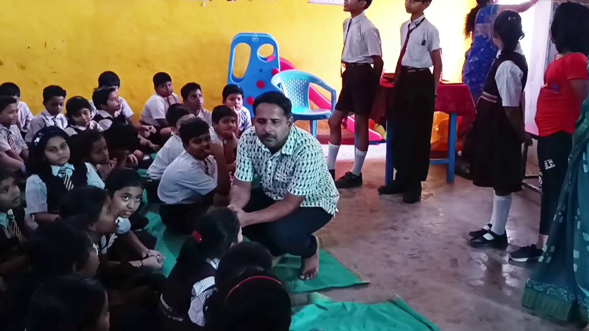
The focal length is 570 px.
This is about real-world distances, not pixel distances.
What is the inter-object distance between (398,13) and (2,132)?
364 cm

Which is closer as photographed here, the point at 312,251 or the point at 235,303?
the point at 235,303

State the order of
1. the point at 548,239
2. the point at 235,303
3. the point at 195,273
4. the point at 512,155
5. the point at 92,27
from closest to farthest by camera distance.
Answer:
the point at 235,303 → the point at 195,273 → the point at 548,239 → the point at 512,155 → the point at 92,27

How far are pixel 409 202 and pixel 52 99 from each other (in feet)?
8.18

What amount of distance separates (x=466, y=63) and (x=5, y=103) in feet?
11.0

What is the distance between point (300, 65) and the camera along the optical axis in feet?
17.6

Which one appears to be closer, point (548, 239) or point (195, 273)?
point (195, 273)

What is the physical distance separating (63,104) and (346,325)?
3.21 meters

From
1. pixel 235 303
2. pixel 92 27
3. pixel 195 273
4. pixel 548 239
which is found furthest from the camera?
pixel 92 27

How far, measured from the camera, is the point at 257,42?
499 cm

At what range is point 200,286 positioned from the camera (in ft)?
5.36

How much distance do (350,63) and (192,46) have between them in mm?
1702

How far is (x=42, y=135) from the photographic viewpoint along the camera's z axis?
2666 mm

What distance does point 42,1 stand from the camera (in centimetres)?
461

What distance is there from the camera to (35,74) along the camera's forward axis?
4703 mm

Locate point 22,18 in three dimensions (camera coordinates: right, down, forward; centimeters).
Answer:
(-218, -118, 459)

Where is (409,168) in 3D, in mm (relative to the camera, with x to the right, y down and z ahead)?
(751, 19, 3748)

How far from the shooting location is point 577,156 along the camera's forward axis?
2.16 m

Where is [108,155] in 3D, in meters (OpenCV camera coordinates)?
(-1.05, -0.05, 3.22)

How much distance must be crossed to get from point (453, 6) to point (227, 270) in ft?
16.0

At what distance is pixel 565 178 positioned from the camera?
2.32m

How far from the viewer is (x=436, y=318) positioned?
2303 mm

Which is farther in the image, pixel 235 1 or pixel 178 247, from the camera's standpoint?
pixel 235 1
